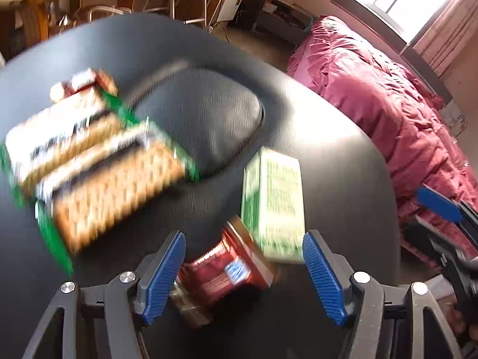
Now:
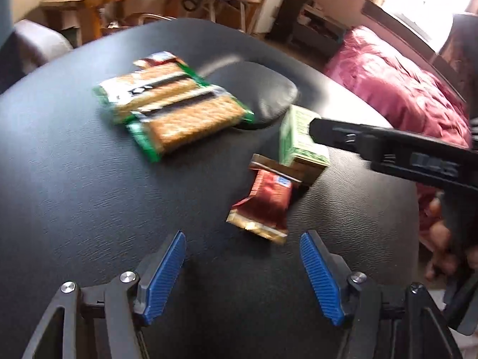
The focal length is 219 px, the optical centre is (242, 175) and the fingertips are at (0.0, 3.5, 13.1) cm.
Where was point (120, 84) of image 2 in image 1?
[22, 138]
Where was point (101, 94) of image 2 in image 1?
[3, 157]
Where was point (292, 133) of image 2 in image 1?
[260, 203]
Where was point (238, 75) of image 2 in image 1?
[182, 94]
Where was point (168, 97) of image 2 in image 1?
[79, 156]
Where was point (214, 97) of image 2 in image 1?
[141, 147]
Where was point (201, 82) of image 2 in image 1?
[129, 118]
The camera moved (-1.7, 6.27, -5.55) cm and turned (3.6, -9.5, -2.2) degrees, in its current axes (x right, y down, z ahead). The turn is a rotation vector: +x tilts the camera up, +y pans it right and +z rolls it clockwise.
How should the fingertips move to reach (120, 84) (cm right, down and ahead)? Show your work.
Same point in image 1: (22, 138)
Lens distortion: too large to triangulate
Depth ≈ 17.5 cm
Right of the camera ≈ -11.8 cm
Down from the camera ≈ -8.8 cm
From the fingertips = (right, down, depth) - fingertips = (-11.8, -8.8, 17.5) - (0.0, 3.5, 13.1) = (-11.8, -12.3, 4.4) cm
Between the fingers? no
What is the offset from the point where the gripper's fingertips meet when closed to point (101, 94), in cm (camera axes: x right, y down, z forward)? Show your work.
Same point in image 1: (3, 157)
Lens distortion: too large to triangulate
Depth ≈ 16.7 cm
Right of the camera ≈ -13.5 cm
Down from the camera ≈ -7.7 cm
From the fingertips = (right, down, depth) - fingertips = (-13.5, -7.7, 16.7) - (0.0, 3.5, 13.1) = (-13.5, -11.2, 3.6) cm
Between the fingers? no
